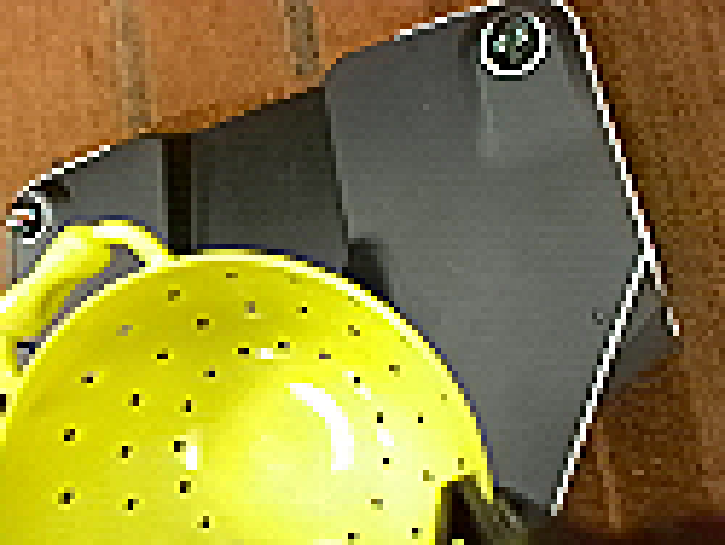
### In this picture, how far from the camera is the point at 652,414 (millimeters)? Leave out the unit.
592

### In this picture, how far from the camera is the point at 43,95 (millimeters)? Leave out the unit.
986

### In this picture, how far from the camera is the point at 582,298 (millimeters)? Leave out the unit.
377

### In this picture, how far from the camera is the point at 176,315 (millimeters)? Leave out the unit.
146

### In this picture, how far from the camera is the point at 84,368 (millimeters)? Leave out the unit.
144

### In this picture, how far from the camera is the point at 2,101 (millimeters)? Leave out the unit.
1018

